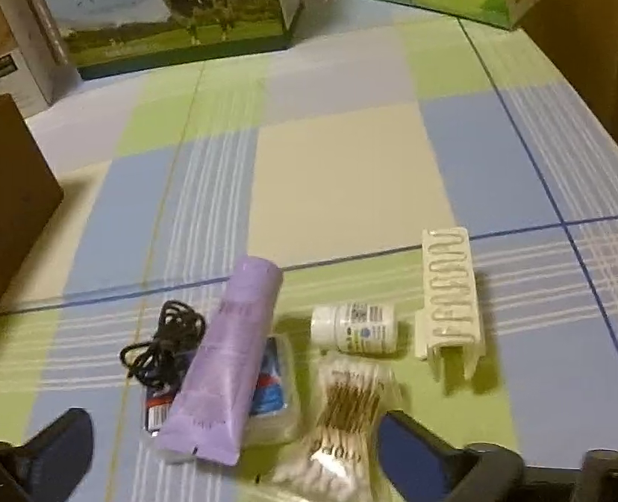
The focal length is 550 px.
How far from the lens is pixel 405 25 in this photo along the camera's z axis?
1.947 ft

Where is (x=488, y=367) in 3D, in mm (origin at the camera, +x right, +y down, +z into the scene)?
(101, 63, 297)

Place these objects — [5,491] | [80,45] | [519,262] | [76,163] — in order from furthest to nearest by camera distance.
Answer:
[80,45] → [76,163] → [519,262] → [5,491]

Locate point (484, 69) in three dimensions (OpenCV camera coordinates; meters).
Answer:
(0.172, -0.175, 0.505)

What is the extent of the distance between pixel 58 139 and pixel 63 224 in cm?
16.1

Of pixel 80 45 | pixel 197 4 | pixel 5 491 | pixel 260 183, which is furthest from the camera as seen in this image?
pixel 80 45

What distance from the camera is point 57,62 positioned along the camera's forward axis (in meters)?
0.66

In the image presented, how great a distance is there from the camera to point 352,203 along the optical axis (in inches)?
16.07

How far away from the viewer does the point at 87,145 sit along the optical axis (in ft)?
1.77

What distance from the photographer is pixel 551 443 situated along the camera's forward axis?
25.8cm

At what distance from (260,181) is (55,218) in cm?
19.0

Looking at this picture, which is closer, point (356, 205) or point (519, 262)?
point (519, 262)

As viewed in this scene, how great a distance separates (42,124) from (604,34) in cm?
80.6

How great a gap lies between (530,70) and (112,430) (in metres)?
0.47

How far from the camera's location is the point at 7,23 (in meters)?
0.53

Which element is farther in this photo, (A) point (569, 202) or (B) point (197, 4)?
(B) point (197, 4)

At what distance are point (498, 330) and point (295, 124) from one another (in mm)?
267

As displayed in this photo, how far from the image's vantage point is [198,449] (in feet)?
0.83

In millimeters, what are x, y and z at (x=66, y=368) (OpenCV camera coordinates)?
(-162, 79, 345)

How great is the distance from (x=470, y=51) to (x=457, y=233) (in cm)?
30.5

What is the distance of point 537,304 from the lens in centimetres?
31.9

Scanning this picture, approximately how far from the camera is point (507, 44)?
1.746 feet

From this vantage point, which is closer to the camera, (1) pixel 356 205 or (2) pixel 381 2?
(1) pixel 356 205
